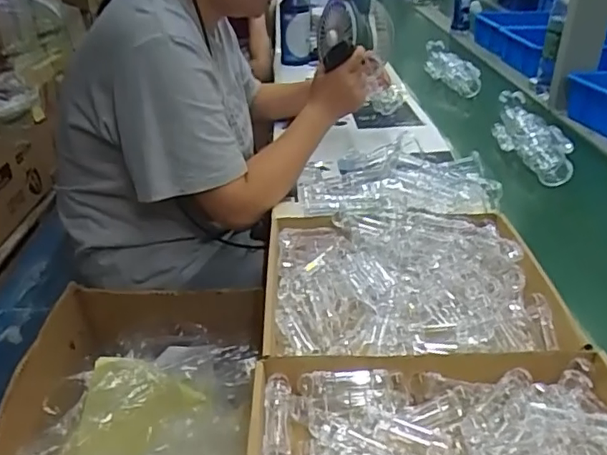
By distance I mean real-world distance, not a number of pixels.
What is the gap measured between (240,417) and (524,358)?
424mm

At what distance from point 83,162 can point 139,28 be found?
0.232m

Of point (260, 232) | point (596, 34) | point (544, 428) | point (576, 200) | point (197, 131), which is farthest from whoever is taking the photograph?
point (596, 34)

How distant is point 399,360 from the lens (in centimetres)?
51.1

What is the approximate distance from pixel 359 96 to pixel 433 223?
0.395 metres

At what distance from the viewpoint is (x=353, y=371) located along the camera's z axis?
51.3cm

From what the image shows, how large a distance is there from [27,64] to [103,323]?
1789 millimetres

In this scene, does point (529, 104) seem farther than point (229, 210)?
Yes

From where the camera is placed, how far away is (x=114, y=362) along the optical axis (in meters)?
0.742

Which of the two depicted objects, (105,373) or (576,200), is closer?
(105,373)

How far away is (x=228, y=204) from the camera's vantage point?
2.782 feet

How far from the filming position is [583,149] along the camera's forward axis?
1018mm

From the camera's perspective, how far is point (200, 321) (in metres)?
0.883

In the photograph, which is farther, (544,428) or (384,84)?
(384,84)

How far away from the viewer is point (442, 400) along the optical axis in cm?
48.3

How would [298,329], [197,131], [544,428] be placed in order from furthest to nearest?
[197,131] > [298,329] > [544,428]

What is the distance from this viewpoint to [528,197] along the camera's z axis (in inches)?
42.08

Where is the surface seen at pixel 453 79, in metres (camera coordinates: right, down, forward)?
(0.395, -0.391, 1.477)

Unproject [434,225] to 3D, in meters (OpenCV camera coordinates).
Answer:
(0.162, -0.002, 0.693)

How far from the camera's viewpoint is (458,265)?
634 millimetres

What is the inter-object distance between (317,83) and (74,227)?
486 millimetres

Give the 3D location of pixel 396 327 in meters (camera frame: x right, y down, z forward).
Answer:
(0.094, 0.100, 0.565)

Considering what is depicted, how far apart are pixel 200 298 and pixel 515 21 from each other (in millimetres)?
1711
